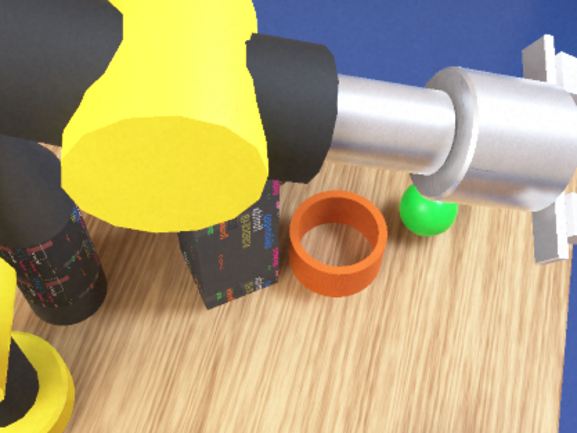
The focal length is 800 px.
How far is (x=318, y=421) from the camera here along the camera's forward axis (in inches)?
27.56

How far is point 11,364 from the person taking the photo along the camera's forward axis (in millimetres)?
606

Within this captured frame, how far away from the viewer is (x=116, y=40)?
31.6cm

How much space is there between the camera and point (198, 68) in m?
0.314

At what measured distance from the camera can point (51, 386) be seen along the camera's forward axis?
67.6 centimetres

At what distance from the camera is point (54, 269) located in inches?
25.76

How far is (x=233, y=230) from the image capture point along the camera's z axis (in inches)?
25.67

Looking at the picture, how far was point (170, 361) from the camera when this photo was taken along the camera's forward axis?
726mm
